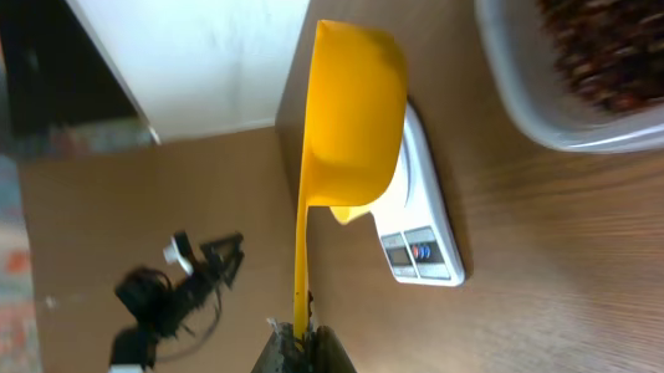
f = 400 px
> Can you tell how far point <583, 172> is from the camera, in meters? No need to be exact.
0.25 meters
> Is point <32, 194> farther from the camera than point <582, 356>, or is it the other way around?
Point <32, 194>
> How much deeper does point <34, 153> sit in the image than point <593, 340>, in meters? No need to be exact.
0.90 meters
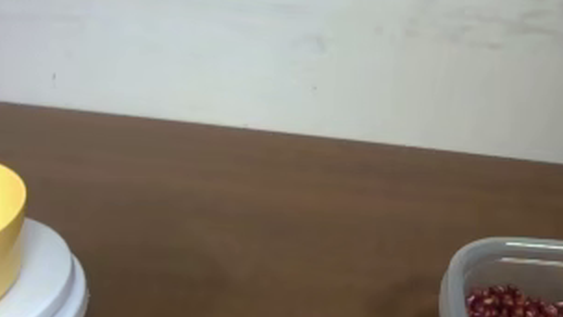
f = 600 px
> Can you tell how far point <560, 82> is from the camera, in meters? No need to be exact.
0.56 meters
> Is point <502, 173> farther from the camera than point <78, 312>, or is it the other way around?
Point <502, 173>
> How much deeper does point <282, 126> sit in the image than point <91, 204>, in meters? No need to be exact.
0.14 meters
